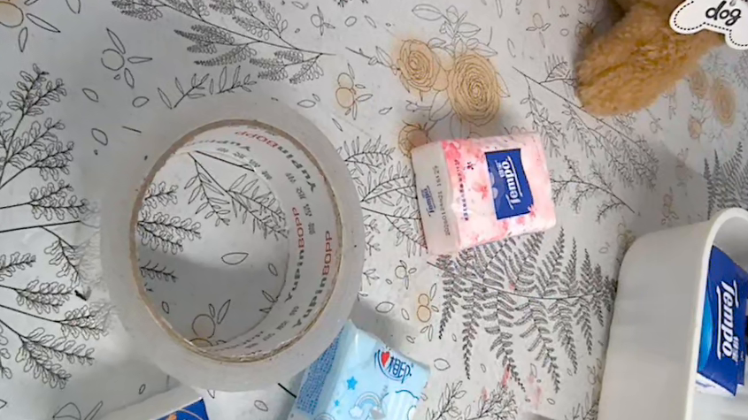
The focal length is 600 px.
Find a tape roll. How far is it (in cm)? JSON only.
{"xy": [231, 240], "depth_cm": 25.4}
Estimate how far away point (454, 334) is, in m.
0.32
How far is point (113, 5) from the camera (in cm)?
23.6
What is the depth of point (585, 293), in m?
0.38
